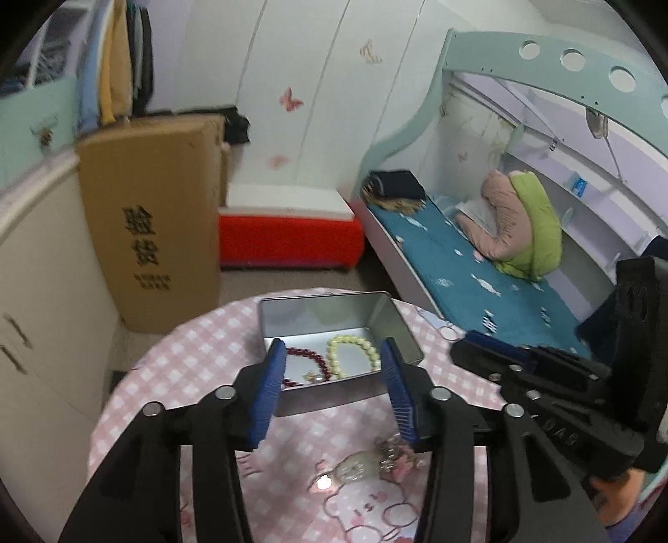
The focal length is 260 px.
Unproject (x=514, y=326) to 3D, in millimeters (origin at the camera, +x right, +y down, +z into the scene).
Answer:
(765, 201, 903)

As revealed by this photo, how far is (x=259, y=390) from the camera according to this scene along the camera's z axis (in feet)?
0.27

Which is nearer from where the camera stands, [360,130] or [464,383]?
[464,383]

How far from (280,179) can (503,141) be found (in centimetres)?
173.7

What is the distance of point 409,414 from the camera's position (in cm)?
7.2

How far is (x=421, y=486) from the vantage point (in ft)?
0.62

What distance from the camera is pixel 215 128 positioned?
0.63 metres

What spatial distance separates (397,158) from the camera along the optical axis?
1487 millimetres

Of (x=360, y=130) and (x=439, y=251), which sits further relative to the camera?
(x=360, y=130)

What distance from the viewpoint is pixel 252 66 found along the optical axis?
913 mm

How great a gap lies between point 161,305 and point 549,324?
1824 mm

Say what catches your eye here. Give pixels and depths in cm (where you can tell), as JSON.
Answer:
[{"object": "dark red bead bracelet", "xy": [307, 359]}, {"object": "pale cream bead bracelet", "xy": [355, 349]}, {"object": "open rectangular silver metal tin", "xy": [388, 322], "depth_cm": 28.9}]

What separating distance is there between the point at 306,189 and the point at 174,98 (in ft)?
3.10

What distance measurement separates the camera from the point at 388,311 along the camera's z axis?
0.29m

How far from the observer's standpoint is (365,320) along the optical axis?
31.9cm

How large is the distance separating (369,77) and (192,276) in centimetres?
133.7

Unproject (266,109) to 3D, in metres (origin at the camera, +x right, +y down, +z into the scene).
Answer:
(-0.365, -0.896, 1.105)

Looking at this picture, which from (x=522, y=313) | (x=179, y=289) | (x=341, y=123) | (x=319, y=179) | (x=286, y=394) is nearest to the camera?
(x=286, y=394)
